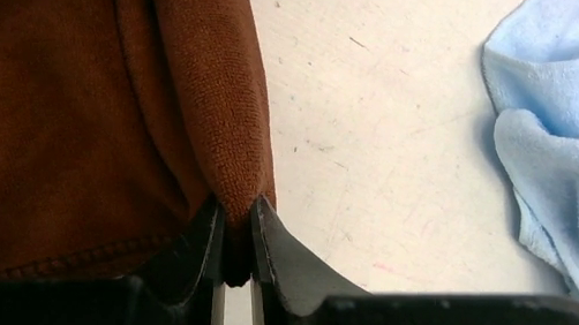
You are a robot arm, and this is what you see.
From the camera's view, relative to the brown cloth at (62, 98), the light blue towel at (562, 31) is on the right.
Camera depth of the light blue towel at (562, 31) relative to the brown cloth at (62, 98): farther.
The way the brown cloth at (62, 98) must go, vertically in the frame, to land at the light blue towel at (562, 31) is up.
